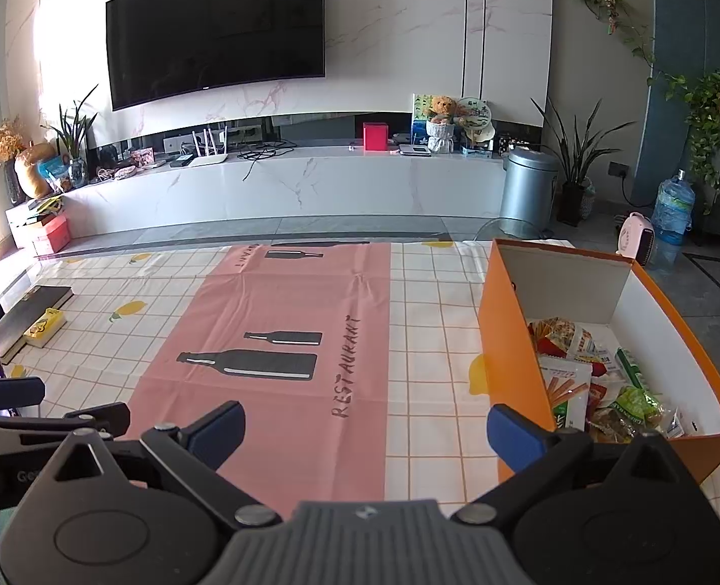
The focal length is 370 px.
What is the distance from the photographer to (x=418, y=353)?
0.447 metres

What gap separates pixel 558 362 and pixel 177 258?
655 millimetres

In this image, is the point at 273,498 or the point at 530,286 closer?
the point at 273,498

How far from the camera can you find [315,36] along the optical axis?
1.531 metres

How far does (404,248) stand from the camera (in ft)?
2.191

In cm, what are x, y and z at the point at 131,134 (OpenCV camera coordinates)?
(-137.0, -97.2, 183.5)

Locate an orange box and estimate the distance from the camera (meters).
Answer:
(509, 339), 0.339 meters

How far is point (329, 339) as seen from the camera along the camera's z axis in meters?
0.469

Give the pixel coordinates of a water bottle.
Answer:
(673, 218)

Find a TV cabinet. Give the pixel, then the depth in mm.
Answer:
(292, 188), 1823 mm

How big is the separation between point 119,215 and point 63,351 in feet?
5.778

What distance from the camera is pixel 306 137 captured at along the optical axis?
1.969 m

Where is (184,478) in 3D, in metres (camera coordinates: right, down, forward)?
(-0.035, 0.036, 0.062)

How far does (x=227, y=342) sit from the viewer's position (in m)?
0.466

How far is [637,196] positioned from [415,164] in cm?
164.1

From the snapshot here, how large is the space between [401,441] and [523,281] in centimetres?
26.6

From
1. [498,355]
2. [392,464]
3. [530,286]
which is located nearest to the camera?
[392,464]

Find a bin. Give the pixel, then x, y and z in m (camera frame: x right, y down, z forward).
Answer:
[529,193], at (0.787, -0.471, 1.602)

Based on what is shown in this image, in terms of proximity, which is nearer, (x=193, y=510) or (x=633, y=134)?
(x=193, y=510)

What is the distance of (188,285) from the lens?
0.580m

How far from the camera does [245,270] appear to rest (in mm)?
612
